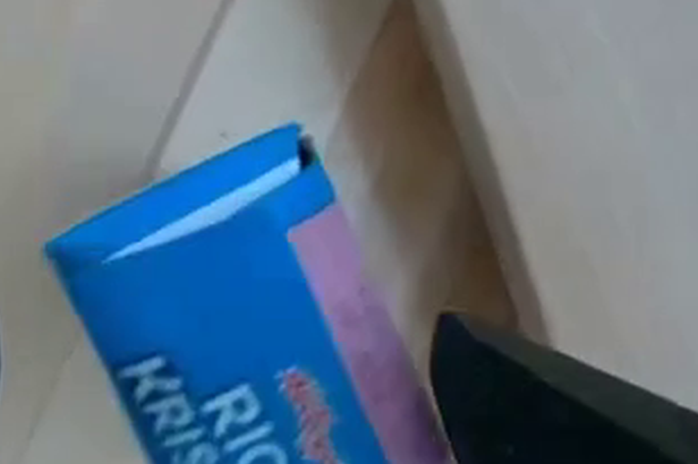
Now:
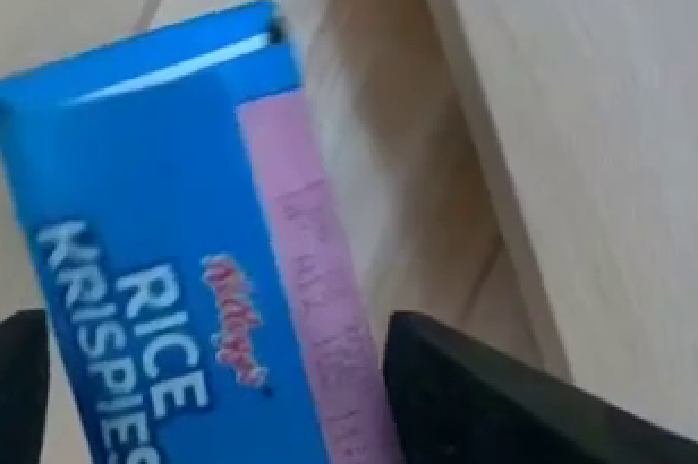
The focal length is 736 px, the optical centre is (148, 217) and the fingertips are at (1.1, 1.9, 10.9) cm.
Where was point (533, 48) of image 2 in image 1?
[549, 149]
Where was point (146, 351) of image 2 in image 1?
out of view
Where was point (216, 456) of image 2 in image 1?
out of view
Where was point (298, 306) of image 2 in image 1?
[368, 400]
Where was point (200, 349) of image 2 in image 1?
[287, 454]
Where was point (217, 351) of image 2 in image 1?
[302, 453]
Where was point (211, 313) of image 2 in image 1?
[292, 420]
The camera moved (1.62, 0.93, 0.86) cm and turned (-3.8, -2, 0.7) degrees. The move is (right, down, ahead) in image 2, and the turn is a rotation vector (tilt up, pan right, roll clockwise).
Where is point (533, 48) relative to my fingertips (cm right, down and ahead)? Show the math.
Match in image 1: (549, 149)
Lens distortion: small
Without the rotation = (549, 149) rotated by (3.8, 2, -0.7) degrees = (585, 92)
Shift in x = 585 − 533 = 52 px
Pixels from centre = 585 − 148 = 437 px
Depth = (focal length × move right − pixels from centre × move ahead) ÷ shift = (736 × 1.62 − 437 × 0.86) ÷ 52 = (1192.32 − 375.82) ÷ 52 = 816.5 ÷ 52 = 15.7 cm
Right of the camera = (x − centre x) × depth ÷ focal length = (533 − 148) × 15.7 ÷ 736 = 8.2 cm
Down from the camera = (y − centre y) × depth ÷ focal length = (48 − 217) × 15.7 ÷ 736 = -3.6 cm
Offset = (right, down, depth) − fingertips = (8.2, -3.6, 15.7) − (1.1, 1.9, 10.9) = (7.1, -5.5, 4.8) cm
If I closed now, would that point be between the fingertips? no
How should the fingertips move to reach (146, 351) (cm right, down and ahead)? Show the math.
Match in image 1: out of view, so can't triangulate
Estimated depth ≈ 9.0 cm
Right of the camera = (x − centre x) × depth ÷ focal length = (146 − 148) × 9.0 ÷ 736 = 0.0 cm
Down from the camera = (y − centre y) × depth ÷ focal length = (351 − 217) × 9.0 ÷ 736 = 1.6 cm
Offset = (right, down, depth) − fingertips = (0.0, 1.6, 9.0) − (1.1, 1.9, 10.9) = (-1.1, -0.3, -1.9) cm
If I closed now, would that point be between the fingertips? yes
